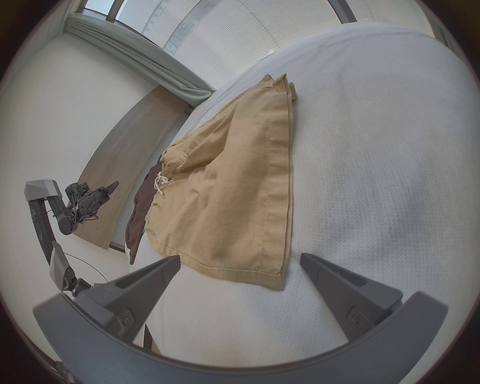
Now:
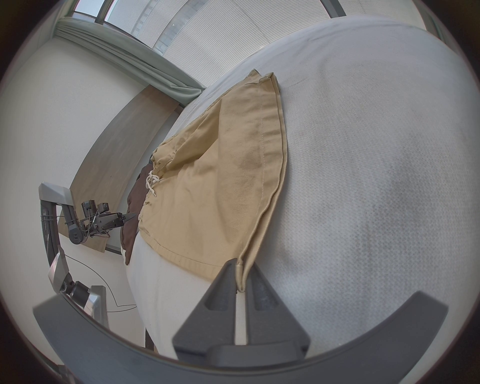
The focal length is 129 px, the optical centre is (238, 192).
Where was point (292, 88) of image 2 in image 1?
[310, 98]
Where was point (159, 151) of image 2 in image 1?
[168, 153]
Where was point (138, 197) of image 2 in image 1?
[145, 197]
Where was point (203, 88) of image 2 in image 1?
[213, 91]
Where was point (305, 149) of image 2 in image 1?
[326, 165]
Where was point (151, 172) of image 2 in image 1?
[160, 174]
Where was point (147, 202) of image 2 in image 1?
[155, 203]
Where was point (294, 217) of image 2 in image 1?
[315, 235]
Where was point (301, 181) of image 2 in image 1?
[322, 198]
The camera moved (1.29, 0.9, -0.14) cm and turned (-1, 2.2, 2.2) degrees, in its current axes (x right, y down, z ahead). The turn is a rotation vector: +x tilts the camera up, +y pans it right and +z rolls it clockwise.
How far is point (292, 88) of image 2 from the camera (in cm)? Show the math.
Match in image 1: (310, 98)
Lens distortion: too large to triangulate
Depth by eye ~ 14.3 cm
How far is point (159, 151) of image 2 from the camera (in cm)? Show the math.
Match in image 1: (168, 153)
Lens distortion: too large to triangulate
Depth by eye ~ 31.1 cm
